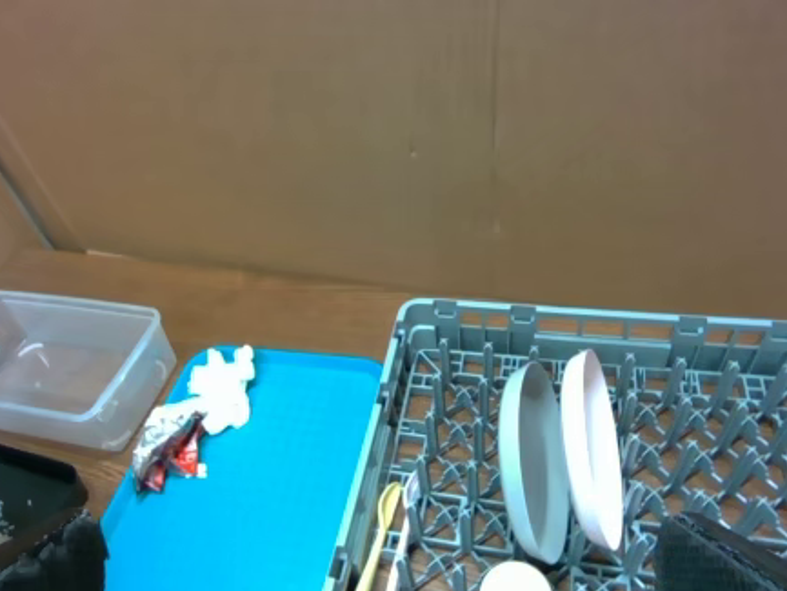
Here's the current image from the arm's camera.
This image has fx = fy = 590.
claw tip to the white plate @ (x=526, y=493) distance	44.3 centimetres
